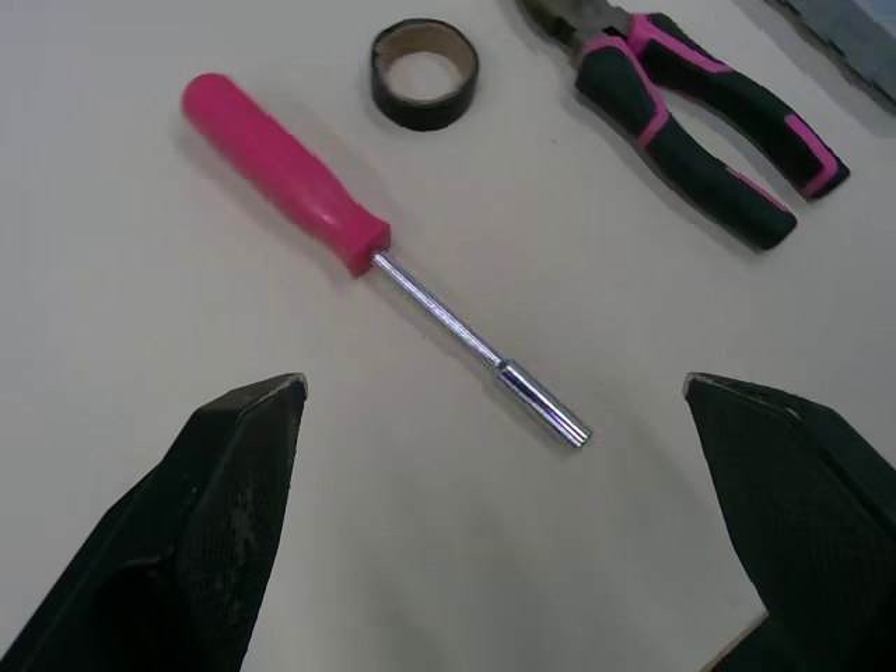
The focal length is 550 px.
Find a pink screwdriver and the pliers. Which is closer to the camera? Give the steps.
Pink screwdriver: pixel (287, 174), depth ~ 17.2 cm
Pliers: pixel (623, 52), depth ~ 19.5 cm
Compare the depths: 17.2 < 19.5
Closer: pink screwdriver
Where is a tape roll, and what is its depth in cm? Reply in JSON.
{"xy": [412, 35], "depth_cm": 20.6}
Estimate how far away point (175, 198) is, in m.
0.196
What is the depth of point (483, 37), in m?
0.223
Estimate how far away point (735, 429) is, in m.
0.085
